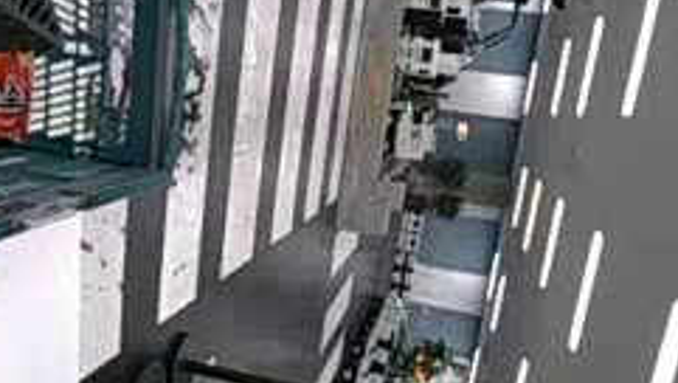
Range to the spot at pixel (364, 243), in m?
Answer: 9.750 meters
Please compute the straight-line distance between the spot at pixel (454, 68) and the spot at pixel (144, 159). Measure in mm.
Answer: 9748 millimeters
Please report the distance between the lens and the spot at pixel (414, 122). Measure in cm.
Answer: 957.8 centimeters
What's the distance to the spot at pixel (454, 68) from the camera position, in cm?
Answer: 985.8 centimeters
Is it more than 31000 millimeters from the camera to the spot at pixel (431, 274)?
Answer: No
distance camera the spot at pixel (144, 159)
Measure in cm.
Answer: 49.1 centimeters
